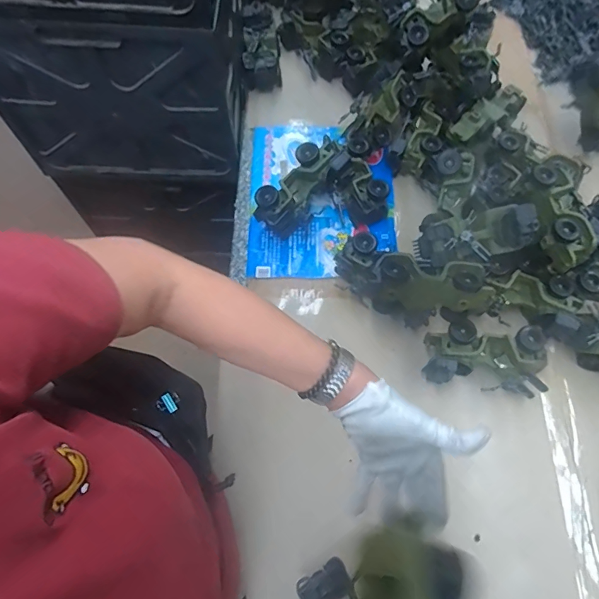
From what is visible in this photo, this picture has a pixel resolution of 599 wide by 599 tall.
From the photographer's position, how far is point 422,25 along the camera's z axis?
2.740ft

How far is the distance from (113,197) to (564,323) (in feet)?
3.287

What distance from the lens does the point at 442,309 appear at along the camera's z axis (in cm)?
68.2

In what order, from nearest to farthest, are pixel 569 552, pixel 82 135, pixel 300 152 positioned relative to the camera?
pixel 569 552 < pixel 300 152 < pixel 82 135

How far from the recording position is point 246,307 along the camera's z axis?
0.368m

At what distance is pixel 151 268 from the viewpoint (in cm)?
33.8

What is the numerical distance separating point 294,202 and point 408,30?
1.403ft

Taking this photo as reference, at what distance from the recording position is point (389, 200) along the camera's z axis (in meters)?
0.872

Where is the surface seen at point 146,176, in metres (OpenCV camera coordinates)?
(-0.341, -0.274, 0.998)

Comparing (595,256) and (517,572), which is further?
(595,256)

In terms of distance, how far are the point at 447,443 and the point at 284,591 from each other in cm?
37.3

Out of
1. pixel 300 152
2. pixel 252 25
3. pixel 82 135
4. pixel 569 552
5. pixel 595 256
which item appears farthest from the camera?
pixel 252 25

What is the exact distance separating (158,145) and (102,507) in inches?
32.89

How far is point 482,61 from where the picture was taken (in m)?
0.855

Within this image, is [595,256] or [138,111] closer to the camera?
[595,256]

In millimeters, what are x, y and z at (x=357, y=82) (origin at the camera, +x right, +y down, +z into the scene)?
(139, -497, 987)

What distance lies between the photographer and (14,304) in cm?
21.6

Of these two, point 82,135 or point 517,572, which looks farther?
point 82,135

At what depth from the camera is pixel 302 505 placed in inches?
24.55

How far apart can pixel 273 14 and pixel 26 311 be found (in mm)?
1074

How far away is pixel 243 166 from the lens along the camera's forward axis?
0.933 metres

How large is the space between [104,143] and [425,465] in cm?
88.1

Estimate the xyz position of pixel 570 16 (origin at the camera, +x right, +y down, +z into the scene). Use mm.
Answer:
(739, -767, 1119)
